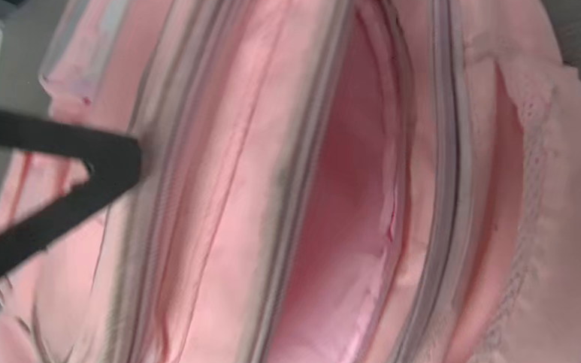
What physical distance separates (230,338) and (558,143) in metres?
0.117

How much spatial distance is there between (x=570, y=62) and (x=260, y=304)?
0.165 meters

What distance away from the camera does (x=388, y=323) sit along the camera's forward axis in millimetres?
178

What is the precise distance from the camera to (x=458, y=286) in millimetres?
169

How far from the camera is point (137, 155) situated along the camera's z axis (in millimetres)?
162

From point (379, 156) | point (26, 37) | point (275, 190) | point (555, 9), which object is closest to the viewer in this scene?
point (275, 190)

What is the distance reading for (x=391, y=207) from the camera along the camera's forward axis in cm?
18.0

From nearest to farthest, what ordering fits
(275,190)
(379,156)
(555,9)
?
(275,190) → (379,156) → (555,9)

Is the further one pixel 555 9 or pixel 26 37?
pixel 26 37

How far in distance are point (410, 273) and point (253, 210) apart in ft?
0.191

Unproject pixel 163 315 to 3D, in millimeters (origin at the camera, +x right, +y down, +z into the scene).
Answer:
(-41, 40, 175)

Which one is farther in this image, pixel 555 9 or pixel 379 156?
pixel 555 9

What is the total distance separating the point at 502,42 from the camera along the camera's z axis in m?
0.176

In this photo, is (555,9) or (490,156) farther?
(555,9)

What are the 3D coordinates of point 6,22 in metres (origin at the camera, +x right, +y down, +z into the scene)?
(-0.417, -0.223, 0.759)

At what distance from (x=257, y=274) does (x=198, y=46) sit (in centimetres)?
7.4

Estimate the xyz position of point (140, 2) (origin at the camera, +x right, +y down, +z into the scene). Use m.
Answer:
(-0.058, -0.066, 0.197)

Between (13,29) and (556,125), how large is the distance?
0.769 metres

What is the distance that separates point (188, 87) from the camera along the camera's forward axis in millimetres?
171

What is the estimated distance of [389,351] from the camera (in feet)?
0.577

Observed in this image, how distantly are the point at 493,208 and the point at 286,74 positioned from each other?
3.25 inches

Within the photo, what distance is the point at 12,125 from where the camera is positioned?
13.1cm

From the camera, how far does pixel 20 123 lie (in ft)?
0.437
